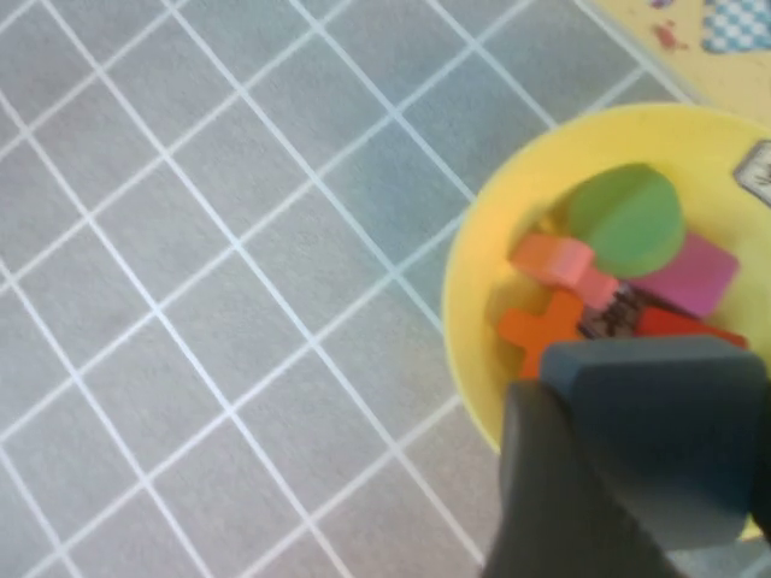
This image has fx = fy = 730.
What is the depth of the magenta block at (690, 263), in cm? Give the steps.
Physical size ≈ 2.3 cm
Edge pixels: (667, 302), (705, 239)
Size in pixels = √((705 − 667)² + (302 − 239)²) = 74 px
Depth = focal length × physical size / size in pixels = 730 × 2.3 / 74 = 22.7 cm
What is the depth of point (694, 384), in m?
0.113
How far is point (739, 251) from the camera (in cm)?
23.6
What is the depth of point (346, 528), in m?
0.249
